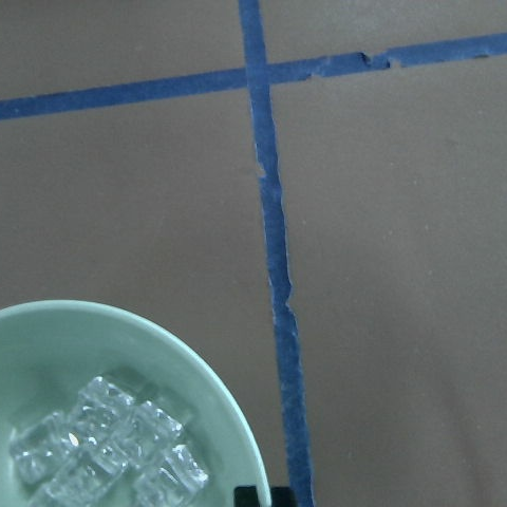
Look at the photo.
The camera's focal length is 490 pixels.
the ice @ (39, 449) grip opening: 24mm
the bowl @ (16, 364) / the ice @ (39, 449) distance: 38mm
